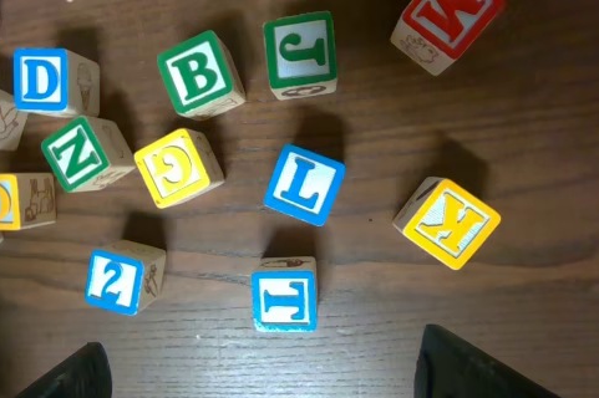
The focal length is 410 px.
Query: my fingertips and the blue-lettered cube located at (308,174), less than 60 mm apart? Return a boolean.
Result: False
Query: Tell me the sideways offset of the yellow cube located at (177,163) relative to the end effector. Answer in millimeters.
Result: 36 mm to the left.
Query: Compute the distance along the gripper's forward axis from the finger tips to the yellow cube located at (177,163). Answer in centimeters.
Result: 11.4 cm.
